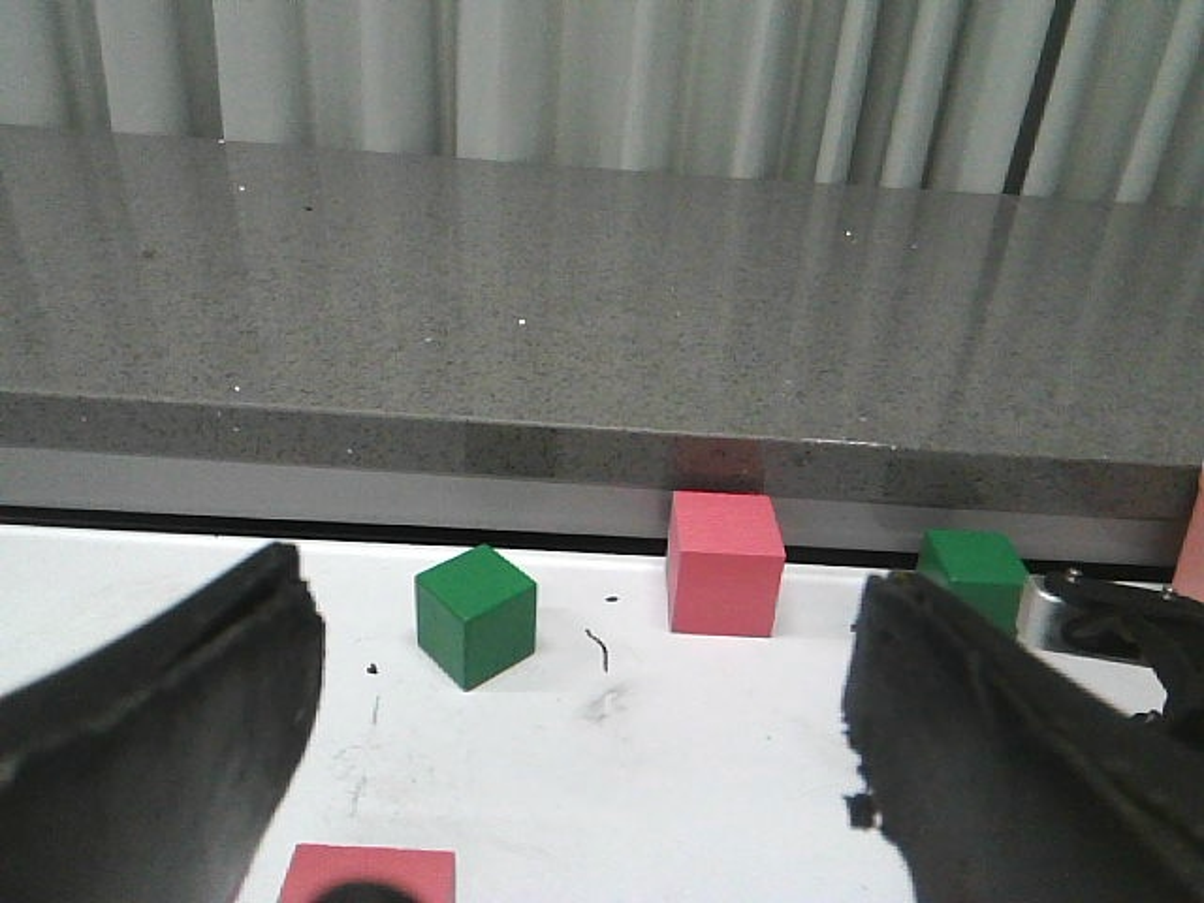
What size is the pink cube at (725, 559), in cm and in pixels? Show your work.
Real size ≈ 8.2 cm
Edges: (721, 634), (729, 495)
Size in the image = √((729 - 721)² + (634 - 495)²) = 139 px
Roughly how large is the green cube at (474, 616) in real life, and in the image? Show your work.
Real size ≈ 7.5 cm
Edges: (419, 644), (535, 586)
Size in the image = √((535 - 419)² + (644 - 586)²) = 130 px
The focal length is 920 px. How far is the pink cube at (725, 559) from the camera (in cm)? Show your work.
Distance = focal length × real size / size in the image = 920 × 8.2 / 139 = 54.3 cm
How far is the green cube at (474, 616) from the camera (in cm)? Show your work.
Distance = focal length × real size / size in the image = 920 × 7.5 / 130 = 53.1 cm
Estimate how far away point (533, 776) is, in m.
0.453
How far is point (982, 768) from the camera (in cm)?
7.8
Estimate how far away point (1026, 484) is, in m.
0.579
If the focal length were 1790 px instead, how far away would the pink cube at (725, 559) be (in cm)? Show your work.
Distance = focal length × real size / size in the image = 1790 × 8.2 / 139 = 105.6 cm
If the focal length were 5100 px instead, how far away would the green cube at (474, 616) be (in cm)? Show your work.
Distance = focal length × real size / size in the image = 5100 × 7.5 / 130 = 294.2 cm
